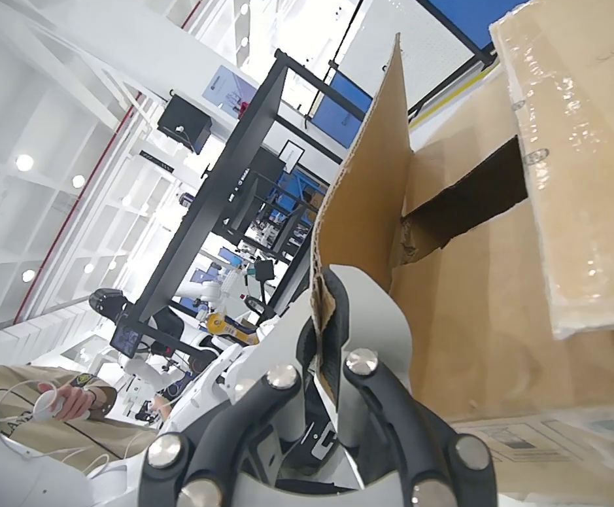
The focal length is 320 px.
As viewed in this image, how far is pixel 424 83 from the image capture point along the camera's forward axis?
317.9cm

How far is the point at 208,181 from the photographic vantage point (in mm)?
802

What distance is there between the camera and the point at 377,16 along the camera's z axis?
2829 millimetres

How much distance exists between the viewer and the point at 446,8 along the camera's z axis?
2.388m

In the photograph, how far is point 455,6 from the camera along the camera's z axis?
2.329 meters

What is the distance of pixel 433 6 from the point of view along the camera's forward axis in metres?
2.432
